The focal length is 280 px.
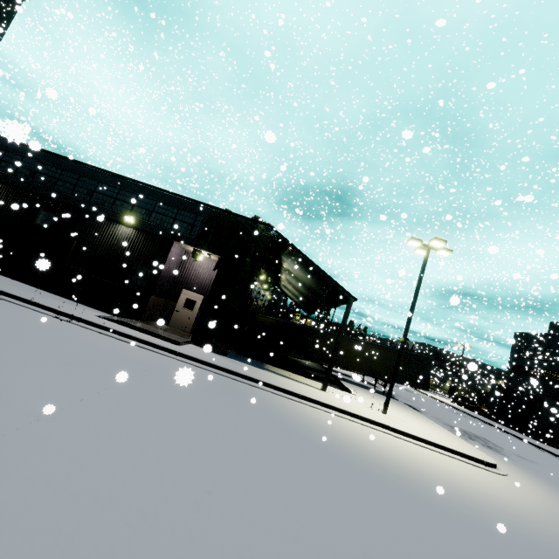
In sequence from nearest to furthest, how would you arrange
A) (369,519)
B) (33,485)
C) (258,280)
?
(33,485), (369,519), (258,280)

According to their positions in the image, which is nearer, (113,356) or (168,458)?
(168,458)

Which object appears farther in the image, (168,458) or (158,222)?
(158,222)

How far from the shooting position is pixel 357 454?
8281 millimetres

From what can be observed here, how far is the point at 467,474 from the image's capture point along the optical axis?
10203 mm

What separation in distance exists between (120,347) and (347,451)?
8.93m

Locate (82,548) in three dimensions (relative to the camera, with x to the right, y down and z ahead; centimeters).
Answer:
(-202, 275, 286)

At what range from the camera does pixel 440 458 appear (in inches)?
439

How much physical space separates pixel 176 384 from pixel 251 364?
709 cm

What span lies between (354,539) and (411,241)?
587 inches

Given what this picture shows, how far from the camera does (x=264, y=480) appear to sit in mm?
5223

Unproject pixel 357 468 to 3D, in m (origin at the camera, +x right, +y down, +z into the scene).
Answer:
(2.03, 4.92, 7.27)

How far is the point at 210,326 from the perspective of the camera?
20.1 feet

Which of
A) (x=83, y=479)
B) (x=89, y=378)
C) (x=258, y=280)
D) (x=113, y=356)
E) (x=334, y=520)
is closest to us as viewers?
(x=83, y=479)

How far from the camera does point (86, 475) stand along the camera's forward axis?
3.84 metres

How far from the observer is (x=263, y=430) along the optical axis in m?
7.62

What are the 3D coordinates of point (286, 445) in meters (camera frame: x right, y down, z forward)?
(0.17, 4.24, 7.12)

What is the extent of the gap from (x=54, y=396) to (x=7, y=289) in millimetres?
10920

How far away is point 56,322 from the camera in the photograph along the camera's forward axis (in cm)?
1116

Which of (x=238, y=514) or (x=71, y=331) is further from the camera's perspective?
(x=71, y=331)

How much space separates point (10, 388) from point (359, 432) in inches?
412

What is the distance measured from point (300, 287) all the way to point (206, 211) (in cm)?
1200

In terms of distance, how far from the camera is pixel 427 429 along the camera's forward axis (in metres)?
14.8
